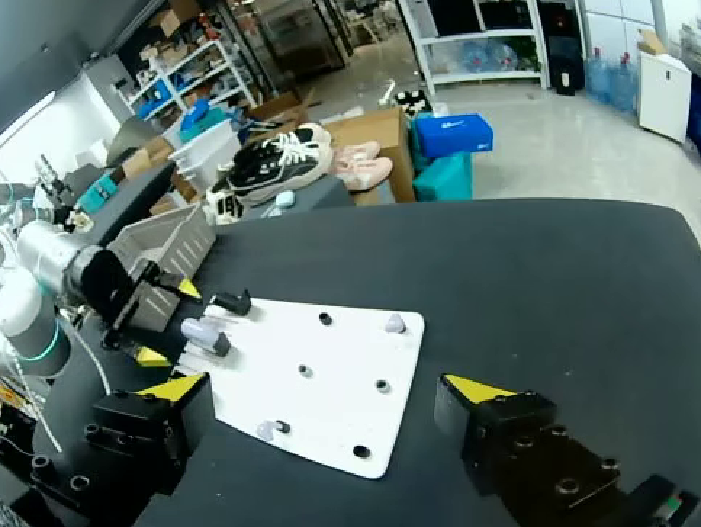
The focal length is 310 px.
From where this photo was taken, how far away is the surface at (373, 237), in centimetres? 39.7 cm.
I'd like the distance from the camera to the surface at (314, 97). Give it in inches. The camera is 145.0 in from the surface at (314, 97).
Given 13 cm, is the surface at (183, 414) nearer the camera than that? yes
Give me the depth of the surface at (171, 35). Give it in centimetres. About 251.1 cm from the camera.
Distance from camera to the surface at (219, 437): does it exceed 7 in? yes
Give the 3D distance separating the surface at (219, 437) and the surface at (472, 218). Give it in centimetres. I'd say 38.9 cm.
